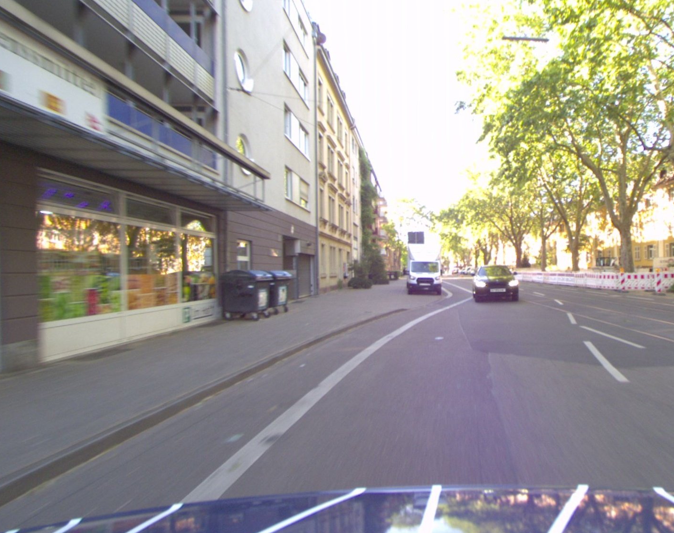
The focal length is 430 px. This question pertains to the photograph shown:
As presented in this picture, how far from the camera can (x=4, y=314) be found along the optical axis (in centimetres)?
706

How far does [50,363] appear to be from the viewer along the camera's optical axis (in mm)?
7915

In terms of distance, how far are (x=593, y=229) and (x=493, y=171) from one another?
27597 mm

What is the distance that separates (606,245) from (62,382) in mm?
63157

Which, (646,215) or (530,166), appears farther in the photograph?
(646,215)

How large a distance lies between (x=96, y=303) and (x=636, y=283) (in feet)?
85.7

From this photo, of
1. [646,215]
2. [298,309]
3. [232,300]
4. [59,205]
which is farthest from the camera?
[646,215]

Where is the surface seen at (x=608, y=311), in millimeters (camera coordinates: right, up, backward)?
(9470, -1590, -13364)

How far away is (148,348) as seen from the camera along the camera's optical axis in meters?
9.82

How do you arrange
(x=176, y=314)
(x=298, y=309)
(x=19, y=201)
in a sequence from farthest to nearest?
(x=298, y=309) → (x=176, y=314) → (x=19, y=201)

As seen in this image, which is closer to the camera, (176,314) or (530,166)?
(176,314)

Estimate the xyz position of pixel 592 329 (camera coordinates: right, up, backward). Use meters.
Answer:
(6.44, -1.61, -9.71)

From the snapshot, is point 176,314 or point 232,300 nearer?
point 176,314

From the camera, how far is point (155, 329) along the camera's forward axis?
10.6 metres

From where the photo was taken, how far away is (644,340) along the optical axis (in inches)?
319

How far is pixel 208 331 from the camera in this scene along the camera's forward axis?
12.0m

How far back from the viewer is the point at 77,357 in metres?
8.44

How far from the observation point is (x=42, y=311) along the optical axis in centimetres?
781

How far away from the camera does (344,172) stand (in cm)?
3519

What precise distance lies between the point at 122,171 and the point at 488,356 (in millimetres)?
6867

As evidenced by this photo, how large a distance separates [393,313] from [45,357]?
388 inches

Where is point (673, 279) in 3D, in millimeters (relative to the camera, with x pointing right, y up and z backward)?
(19764, -729, -21605)

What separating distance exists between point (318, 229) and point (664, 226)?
38.9 m
